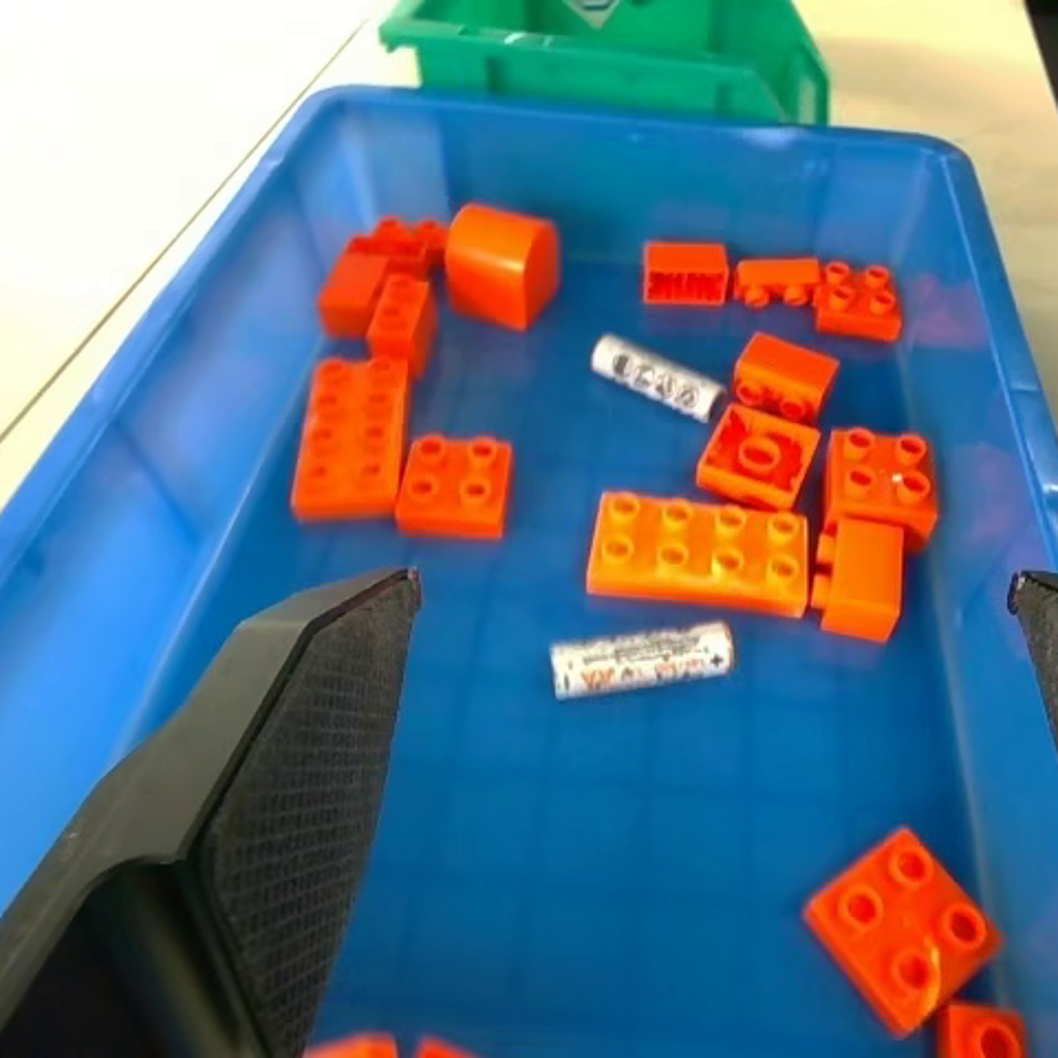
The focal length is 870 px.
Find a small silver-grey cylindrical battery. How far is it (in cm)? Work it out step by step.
Position in the image: (620, 362)
Opposite edges: (594, 348), (716, 405)
Span in pixels = sqrt((716 - 594)**2 + (405 - 348)**2) = 135 px
True span ~ 4.5 cm
Depth = focal length * true span / span in pixels = 870 * 4.5 / 135 = 29.0 cm
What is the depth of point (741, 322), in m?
0.313
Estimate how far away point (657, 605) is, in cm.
23.8
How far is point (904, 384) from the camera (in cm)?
29.0
